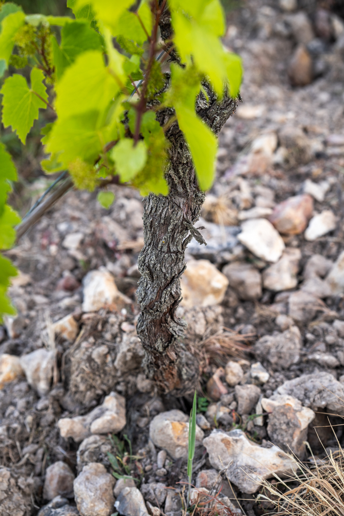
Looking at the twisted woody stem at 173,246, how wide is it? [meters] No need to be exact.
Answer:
~0.07 metres.
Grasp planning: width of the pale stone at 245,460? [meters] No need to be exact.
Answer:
~0.06 metres.
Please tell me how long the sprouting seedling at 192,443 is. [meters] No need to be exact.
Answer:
~0.13 metres.
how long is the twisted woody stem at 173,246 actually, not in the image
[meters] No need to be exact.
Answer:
~0.42 metres.
